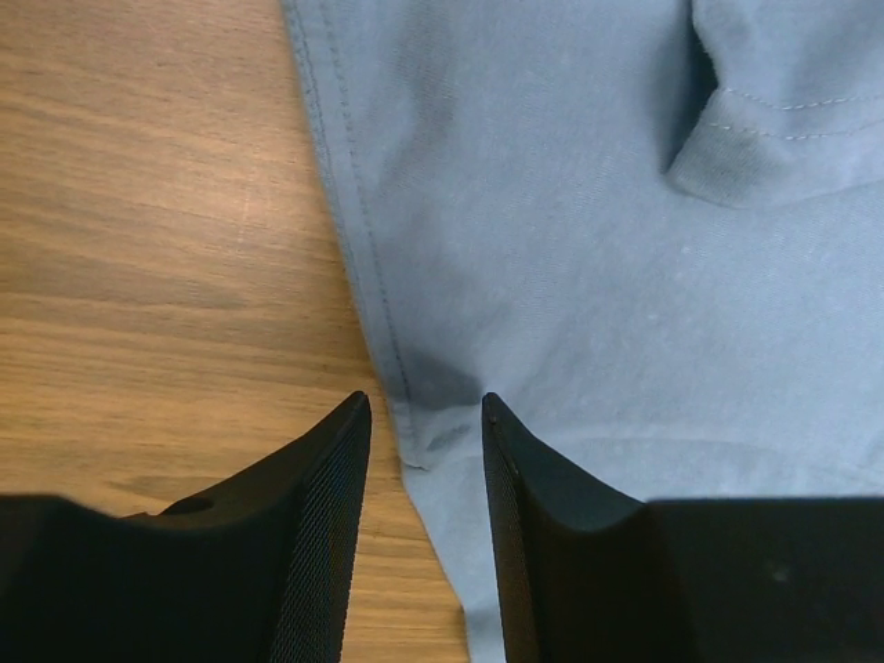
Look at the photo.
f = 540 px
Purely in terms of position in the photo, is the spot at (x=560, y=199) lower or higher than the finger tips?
Higher.

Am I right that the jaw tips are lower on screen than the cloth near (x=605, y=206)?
Yes.

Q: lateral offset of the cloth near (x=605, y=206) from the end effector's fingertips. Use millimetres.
48 millimetres to the right.

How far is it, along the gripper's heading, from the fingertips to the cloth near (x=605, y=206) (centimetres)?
Approx. 3.5 centimetres.

